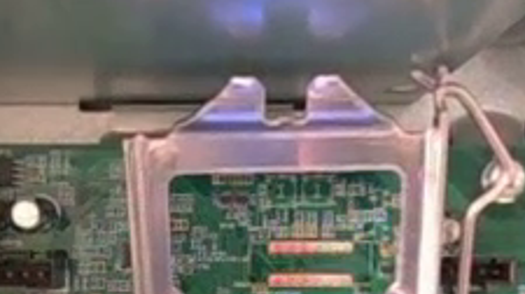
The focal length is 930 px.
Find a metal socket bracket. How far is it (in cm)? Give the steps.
Location: (344, 134)
Endpoints: (136, 287), (437, 273)
Apparent span = √((437 − 136)² + (287 − 273)²) = 301 px
Real span ≈ 4.7 cm
Distance = focal length × real span ÷ apparent span = 930 × 4.7 ÷ 301 = 14.5 cm
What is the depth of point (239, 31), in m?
0.118
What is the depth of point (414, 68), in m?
0.143
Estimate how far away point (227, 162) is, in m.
0.140
